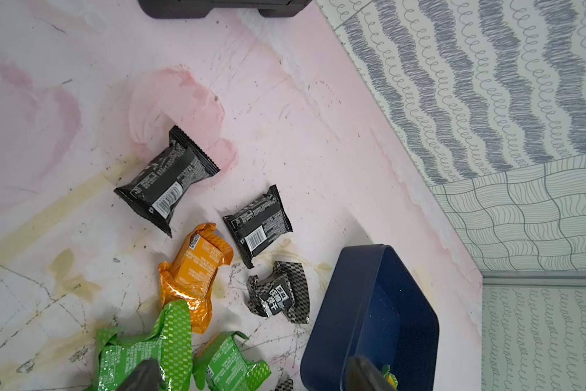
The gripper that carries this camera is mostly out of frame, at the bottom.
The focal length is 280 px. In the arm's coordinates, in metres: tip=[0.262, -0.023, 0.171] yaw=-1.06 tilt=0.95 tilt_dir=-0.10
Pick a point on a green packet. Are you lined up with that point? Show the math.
Green packet: pixel (235, 377)
Where the gripper would land, going straight down: (124, 331)
Gap right in the picture: about 0.091 m
Gap up in the picture: about -0.040 m
Picture right, in the arm's axes = (cos(yaw), sin(yaw)) = (cos(-1.06), sin(-1.06)) = (0.489, -0.872)
Picture up, in the arm's axes = (-sin(yaw), cos(yaw)) = (0.872, 0.489)
Move = gap right * picture right + gap up * picture up = 0.091 * (0.489, -0.872) + (-0.040) * (0.872, 0.489) = (0.010, -0.099) m
Target = tip + move = (0.262, -0.023) + (0.010, -0.099) = (0.272, -0.122) m
Distance to move = sqrt(0.010^2 + (-0.099)^2) = 0.100 m
Lined up (within 0.02 m)? 0.100 >= 0.02, so no
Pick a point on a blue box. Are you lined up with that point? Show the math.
Blue box: pixel (377, 318)
Where the gripper would land, going straight down: (124, 331)
Gap right in the picture: about 0.360 m
Gap up in the picture: about -0.008 m, ignoring height (the point only appears above the landing spot because of the viewpoint)
Picture right, in the arm's axes = (cos(yaw), sin(yaw)) = (cos(-1.06), sin(-1.06)) = (0.489, -0.872)
Picture up, in the arm's axes = (-sin(yaw), cos(yaw)) = (0.872, 0.489)
Move = gap right * picture right + gap up * picture up = 0.360 * (0.489, -0.872) + (-0.008) * (0.872, 0.489) = (0.169, -0.318) m
Target = tip + move = (0.262, -0.023) + (0.169, -0.318) = (0.431, -0.341) m
Distance to move = sqrt(0.169^2 + (-0.318)^2) = 0.360 m
Lined up (within 0.02 m)? 0.360 >= 0.02, so no
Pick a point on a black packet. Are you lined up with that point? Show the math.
Black packet: pixel (182, 164)
Where the gripper would land, going straight down: (124, 331)
Gap right in the picture: about 0.022 m
Gap up in the picture: about 0.122 m
Picture right, in the arm's axes = (cos(yaw), sin(yaw)) = (cos(-1.06), sin(-1.06)) = (0.489, -0.872)
Picture up, in the arm's axes = (-sin(yaw), cos(yaw)) = (0.872, 0.489)
Move = gap right * picture right + gap up * picture up = 0.022 * (0.489, -0.872) + 0.122 * (0.872, 0.489) = (0.117, 0.040) m
Target = tip + move = (0.262, -0.023) + (0.117, 0.040) = (0.379, 0.017) m
Distance to move = sqrt(0.117^2 + 0.040^2) = 0.124 m
Lined up (within 0.02 m)? 0.124 >= 0.02, so no
